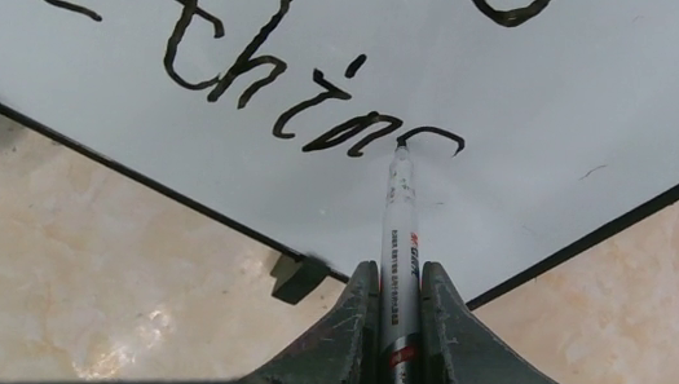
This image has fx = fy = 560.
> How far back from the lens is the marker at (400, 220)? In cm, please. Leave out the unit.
14.4
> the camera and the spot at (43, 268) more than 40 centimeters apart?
nope
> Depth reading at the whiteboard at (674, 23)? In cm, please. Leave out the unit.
13.1
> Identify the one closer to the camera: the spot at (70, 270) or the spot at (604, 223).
spot at (604, 223)
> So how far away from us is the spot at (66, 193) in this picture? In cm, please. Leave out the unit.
26.4
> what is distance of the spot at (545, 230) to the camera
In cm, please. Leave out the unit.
20.8
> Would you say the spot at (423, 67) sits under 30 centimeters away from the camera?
yep
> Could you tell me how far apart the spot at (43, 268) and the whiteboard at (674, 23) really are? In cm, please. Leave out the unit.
26.6
